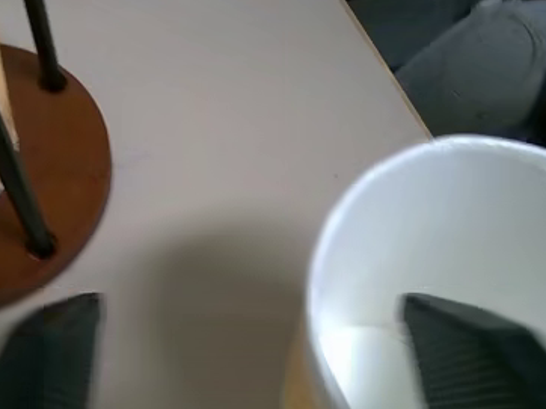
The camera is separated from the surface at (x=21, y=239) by 18.1 centimetres.
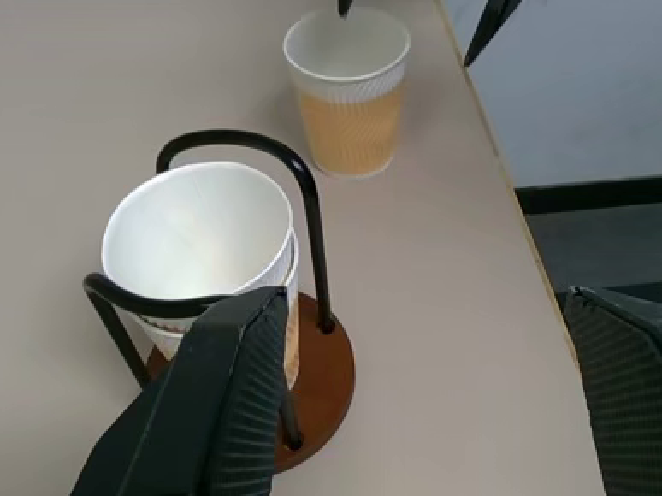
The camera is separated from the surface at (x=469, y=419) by 31.7 centimetres.
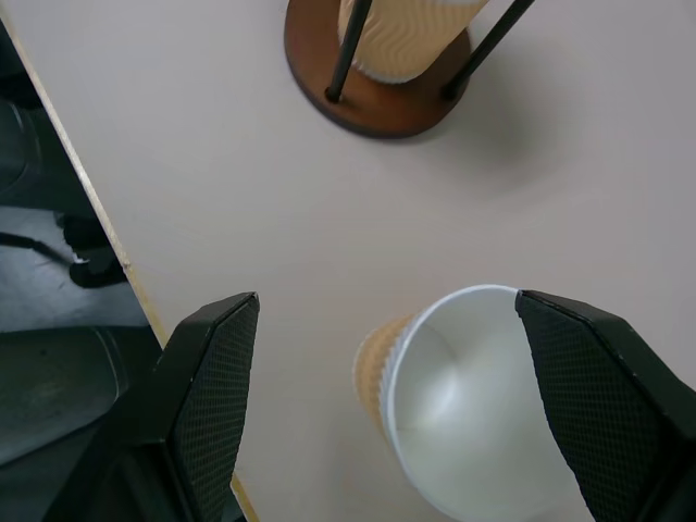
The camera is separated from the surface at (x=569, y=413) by 8.2 centimetres.
